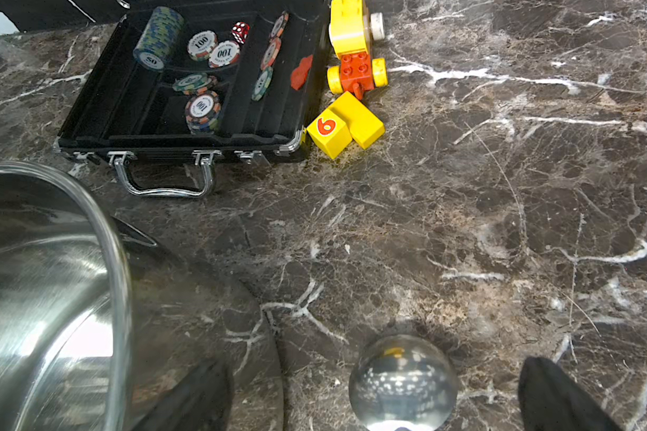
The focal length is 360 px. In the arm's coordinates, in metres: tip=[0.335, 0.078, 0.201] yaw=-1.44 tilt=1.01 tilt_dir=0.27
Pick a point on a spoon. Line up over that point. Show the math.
Spoon: pixel (404, 386)
Going straight down, the gripper lands at: (423, 382)
Error right in the picture ≈ -0.012 m
Error up in the picture ≈ -0.002 m
Picture right, in the arm's axes = (cos(yaw), sin(yaw)) = (cos(-1.44), sin(-1.44)) = (0.130, -0.991)
Picture up, in the arm's axes = (-sin(yaw), cos(yaw)) = (0.991, 0.130)
Move = error right · picture right + error up · picture up = -0.012 · (0.130, -0.991) + (-0.002) · (0.991, 0.130) = (-0.004, 0.012) m
Goal = tip + move = (0.335, 0.078) + (-0.004, 0.012) = (0.331, 0.090) m
Distance to move = √((-0.004)² + 0.012²) = 0.013 m
Lined up before the move (within 0.02 m)? 0.013 < 0.02, so yes
